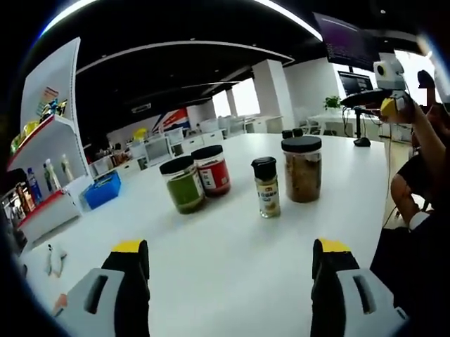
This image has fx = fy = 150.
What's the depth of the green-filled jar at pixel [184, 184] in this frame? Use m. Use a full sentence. The camera sees the green-filled jar at pixel [184, 184] at a depth of 0.315m.
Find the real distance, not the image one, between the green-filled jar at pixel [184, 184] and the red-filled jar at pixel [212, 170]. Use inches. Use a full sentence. The segment joining the green-filled jar at pixel [184, 184] and the red-filled jar at pixel [212, 170] has a length of 3.1in.
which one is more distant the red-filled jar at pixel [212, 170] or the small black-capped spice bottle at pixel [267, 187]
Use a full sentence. When the red-filled jar at pixel [212, 170] and the small black-capped spice bottle at pixel [267, 187] are compared by camera distance, the farther is the red-filled jar.
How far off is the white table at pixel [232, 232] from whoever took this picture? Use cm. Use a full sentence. The white table at pixel [232, 232] is at a depth of 25.4cm.
